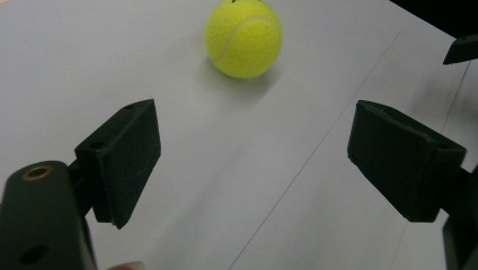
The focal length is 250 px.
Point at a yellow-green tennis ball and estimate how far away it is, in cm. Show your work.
Position in the image: (242, 27)
Edges: (205, 38), (281, 38)
Span in pixels = 281 - 205 = 76 px
Physical span: about 6.1 cm
Depth = focal length * physical span / span in pixels = 250 * 6.1 / 76 = 20.1 cm
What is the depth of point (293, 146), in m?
0.210
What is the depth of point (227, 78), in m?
0.230
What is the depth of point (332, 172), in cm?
20.6
